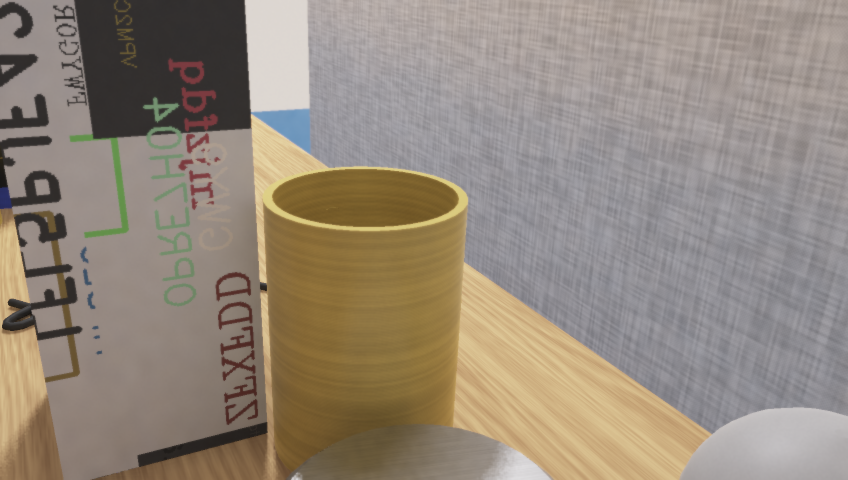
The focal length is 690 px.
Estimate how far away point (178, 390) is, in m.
0.238
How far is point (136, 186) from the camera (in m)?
0.209
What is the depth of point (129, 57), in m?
0.196
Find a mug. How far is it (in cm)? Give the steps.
Location: (361, 303)
Edges: (269, 321), (460, 312)
Size in pixels = sqrt((460 - 269)^2 + (321 - 312)^2) = 191 px
Actual size ≈ 6.3 cm
Distance = focal length * actual size / size in pixels = 690 * 6.3 / 191 = 22.8 cm
